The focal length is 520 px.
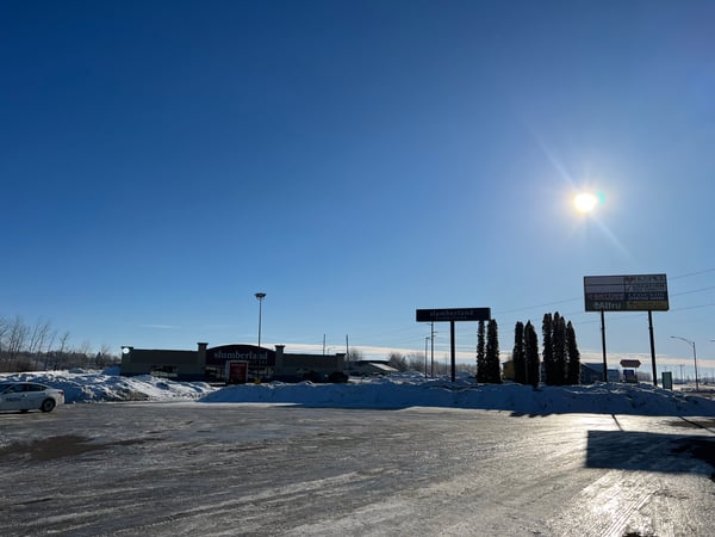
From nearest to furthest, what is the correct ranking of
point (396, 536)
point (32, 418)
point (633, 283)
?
point (396, 536) < point (32, 418) < point (633, 283)

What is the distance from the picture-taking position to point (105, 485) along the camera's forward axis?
8719mm

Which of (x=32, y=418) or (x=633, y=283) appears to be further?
(x=633, y=283)

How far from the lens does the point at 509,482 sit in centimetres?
942

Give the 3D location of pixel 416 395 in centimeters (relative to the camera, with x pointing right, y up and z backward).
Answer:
(416, -895, -3641)

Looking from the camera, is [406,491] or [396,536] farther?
[406,491]

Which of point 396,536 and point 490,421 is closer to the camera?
point 396,536

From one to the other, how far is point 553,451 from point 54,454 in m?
12.2

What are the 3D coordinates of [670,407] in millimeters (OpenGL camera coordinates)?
(18973, -8420, -31297)

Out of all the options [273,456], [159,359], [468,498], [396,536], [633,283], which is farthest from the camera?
[159,359]

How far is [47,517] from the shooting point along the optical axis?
6758 mm

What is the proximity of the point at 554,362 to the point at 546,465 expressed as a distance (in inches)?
1782

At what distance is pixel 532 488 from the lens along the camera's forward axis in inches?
352

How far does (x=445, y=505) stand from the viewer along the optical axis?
302 inches

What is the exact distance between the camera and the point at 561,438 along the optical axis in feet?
53.6

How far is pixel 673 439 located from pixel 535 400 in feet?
53.1

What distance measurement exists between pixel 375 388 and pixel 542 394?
458 inches

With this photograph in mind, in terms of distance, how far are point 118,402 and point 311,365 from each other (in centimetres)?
4057

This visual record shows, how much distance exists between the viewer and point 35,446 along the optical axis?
42.9ft

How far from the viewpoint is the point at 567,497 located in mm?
8312

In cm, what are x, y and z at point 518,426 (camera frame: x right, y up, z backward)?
(633, -619, -2023)

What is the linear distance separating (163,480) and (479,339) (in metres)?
49.7

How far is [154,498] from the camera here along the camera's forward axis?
782 cm
